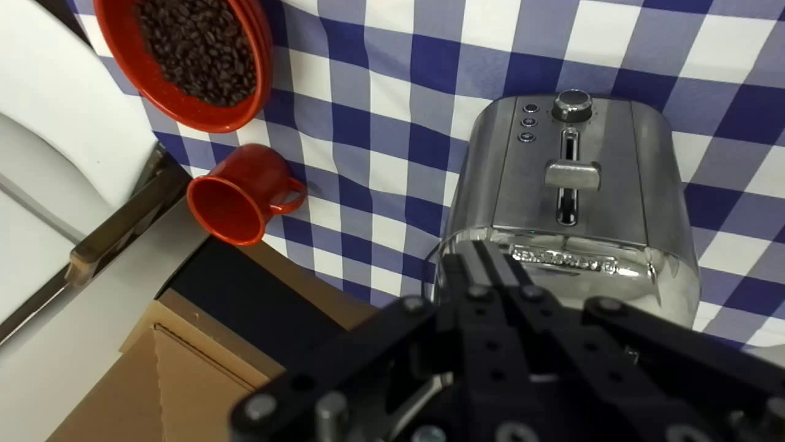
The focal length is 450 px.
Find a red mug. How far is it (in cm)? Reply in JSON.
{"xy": [241, 175], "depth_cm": 45.9}
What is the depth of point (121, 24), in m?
0.41
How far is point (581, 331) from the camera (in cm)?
10.3
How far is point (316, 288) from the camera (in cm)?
93.7
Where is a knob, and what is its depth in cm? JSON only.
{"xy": [571, 111], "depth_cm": 32.0}
